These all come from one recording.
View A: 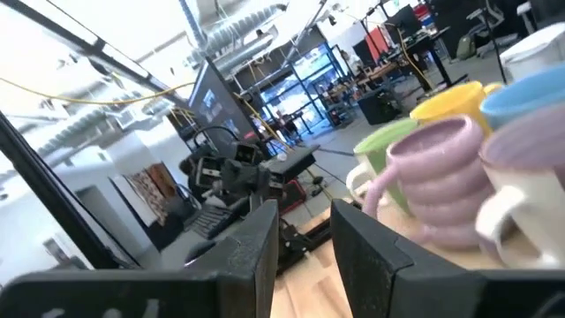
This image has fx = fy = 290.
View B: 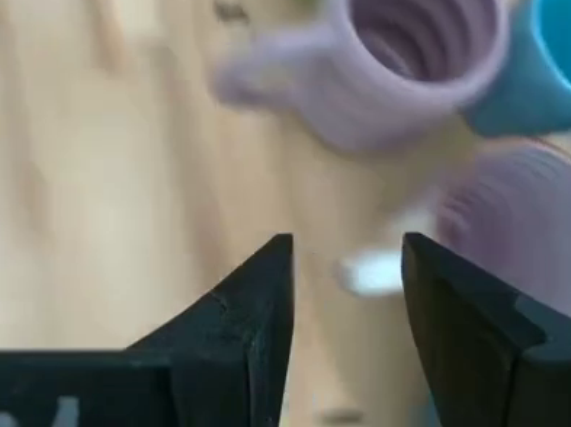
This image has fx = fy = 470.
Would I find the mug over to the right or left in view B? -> Right.
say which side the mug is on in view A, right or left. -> Right.
